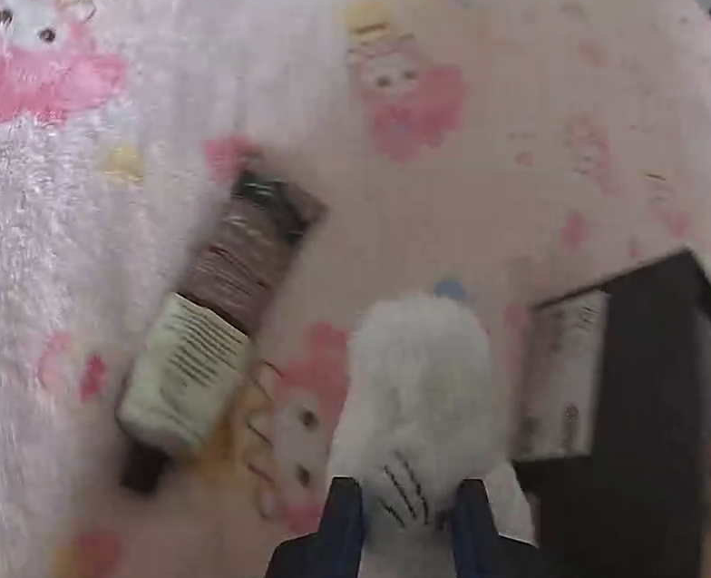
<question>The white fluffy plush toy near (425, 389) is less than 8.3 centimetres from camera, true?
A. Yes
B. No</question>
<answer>B.</answer>
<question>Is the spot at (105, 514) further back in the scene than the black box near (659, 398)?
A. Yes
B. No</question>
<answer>B.</answer>
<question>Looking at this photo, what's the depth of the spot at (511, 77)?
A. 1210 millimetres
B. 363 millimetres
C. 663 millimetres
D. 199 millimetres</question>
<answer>B.</answer>
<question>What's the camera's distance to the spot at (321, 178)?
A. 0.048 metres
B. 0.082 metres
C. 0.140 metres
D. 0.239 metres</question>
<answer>D.</answer>
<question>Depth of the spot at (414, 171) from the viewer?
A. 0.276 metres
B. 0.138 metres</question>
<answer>A.</answer>
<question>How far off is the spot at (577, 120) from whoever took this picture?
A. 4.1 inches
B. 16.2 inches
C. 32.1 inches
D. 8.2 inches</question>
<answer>B.</answer>
